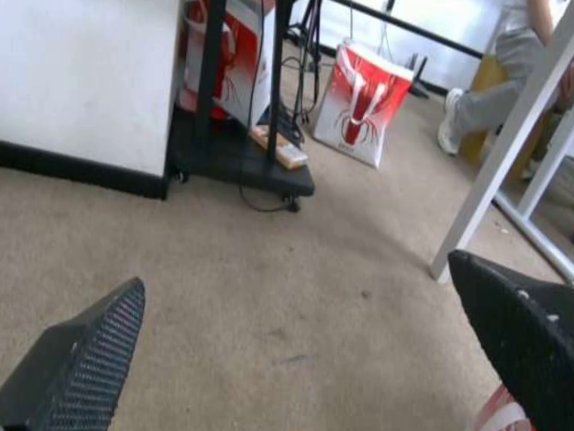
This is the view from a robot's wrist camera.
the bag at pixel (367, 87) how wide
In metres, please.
0.26
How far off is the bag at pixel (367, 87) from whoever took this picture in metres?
1.34
